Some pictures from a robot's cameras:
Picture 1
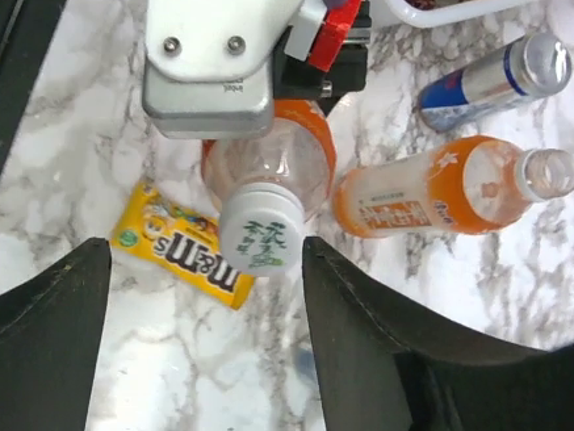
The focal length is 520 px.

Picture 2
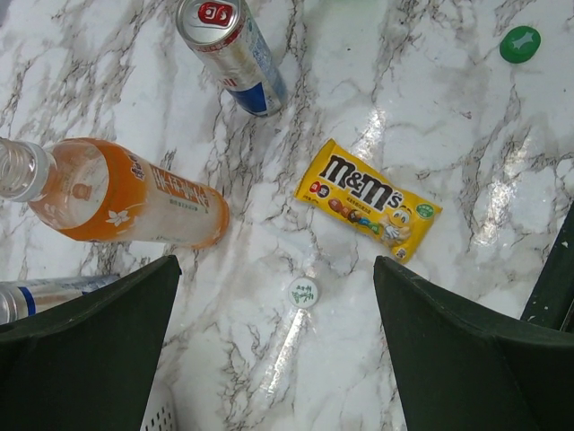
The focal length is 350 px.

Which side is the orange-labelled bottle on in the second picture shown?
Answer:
left
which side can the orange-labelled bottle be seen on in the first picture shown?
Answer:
right
